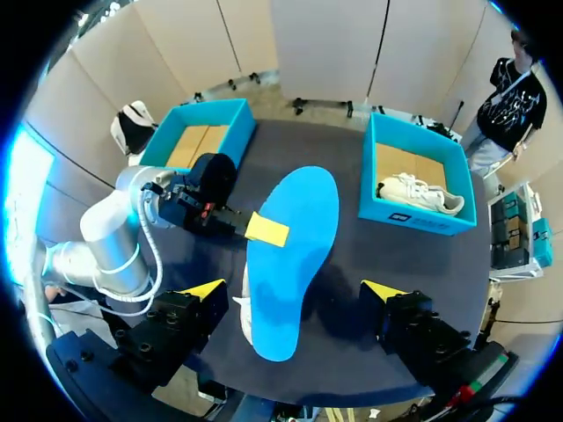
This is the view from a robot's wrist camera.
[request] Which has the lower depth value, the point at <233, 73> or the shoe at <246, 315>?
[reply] The shoe at <246, 315>
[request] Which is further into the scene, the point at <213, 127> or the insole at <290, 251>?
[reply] The point at <213, 127>
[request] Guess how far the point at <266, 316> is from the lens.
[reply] Approx. 18.9 centimeters
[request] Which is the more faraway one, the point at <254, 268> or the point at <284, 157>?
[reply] The point at <284, 157>
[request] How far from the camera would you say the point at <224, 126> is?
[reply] Approx. 65.3 centimeters
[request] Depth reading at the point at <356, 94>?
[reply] Approx. 141.2 centimeters
